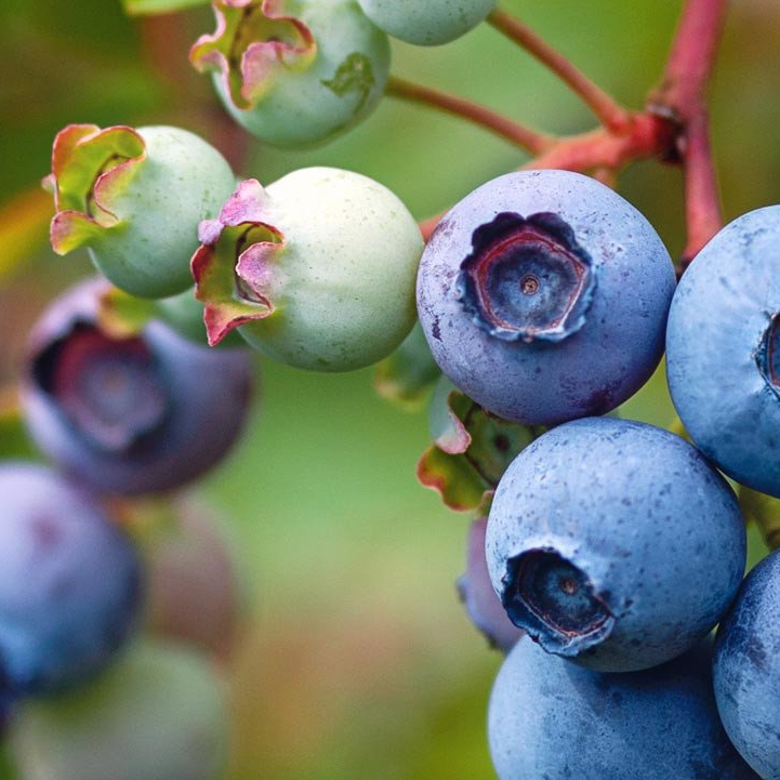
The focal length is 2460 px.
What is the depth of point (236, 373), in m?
0.164
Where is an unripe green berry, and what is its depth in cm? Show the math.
Position in the image: (311, 269)
Endpoints: (194, 262), (415, 273)
Size in pixels = √((415 − 194)² + (273 − 262)²) = 221 px
True size ≈ 1.1 cm
Distance = focal length × true size / size in pixels = 2460 × 1.1 / 221 = 12.2 cm
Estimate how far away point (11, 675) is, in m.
0.167
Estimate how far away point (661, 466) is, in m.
0.115
